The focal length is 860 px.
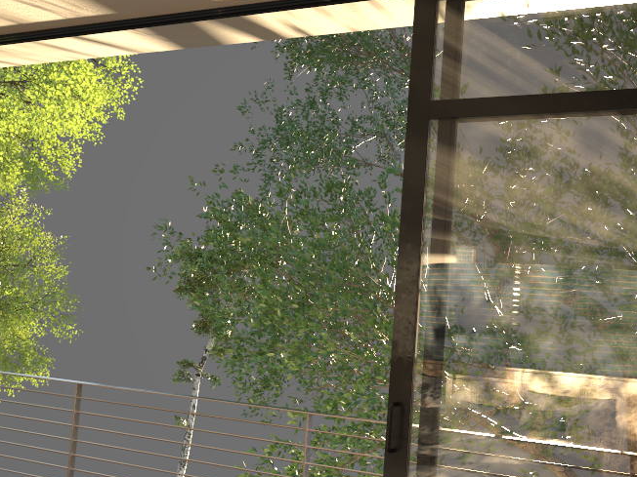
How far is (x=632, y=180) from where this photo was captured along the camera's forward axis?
256cm

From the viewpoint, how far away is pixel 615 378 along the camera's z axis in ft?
8.29

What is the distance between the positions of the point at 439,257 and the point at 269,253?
2146cm

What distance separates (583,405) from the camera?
258 cm

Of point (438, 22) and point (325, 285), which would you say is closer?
point (438, 22)

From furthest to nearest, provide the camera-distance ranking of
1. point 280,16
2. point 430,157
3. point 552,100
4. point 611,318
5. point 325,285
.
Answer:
point 325,285, point 280,16, point 430,157, point 552,100, point 611,318

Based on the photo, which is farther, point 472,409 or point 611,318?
point 472,409

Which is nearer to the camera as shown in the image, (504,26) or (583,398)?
(583,398)

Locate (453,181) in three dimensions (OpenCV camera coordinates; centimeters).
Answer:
(46, -19, 291)

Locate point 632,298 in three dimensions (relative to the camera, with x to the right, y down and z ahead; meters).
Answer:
(0.95, 0.18, 2.52)

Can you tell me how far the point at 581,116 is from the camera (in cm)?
267

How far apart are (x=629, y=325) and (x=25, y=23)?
295 centimetres

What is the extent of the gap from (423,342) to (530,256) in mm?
479

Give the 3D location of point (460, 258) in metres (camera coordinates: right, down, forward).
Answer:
(0.48, 0.07, 2.87)

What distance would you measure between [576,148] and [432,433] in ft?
3.47

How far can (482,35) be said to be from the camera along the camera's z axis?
2.91 m

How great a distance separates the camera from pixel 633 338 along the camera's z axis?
8.23 ft

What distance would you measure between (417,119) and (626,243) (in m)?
0.87

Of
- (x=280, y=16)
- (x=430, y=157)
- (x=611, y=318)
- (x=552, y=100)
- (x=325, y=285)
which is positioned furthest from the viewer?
(x=325, y=285)

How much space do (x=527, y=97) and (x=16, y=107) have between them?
410 inches

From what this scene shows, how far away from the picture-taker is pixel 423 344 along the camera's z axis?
9.56ft

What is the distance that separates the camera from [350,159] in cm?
1059

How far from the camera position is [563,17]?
108 inches
